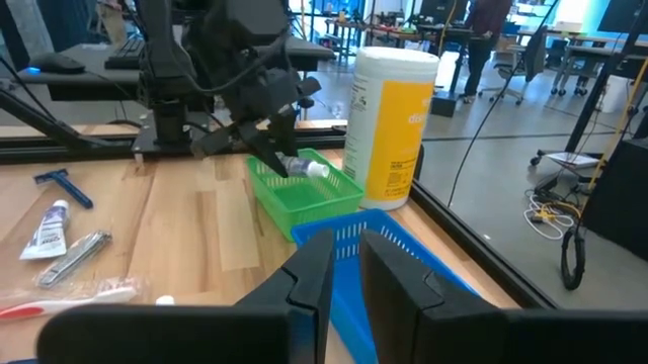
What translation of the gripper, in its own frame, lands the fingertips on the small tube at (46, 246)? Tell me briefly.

Looks like 30.1 cm to the left, 12.6 cm down and 20.1 cm forward.

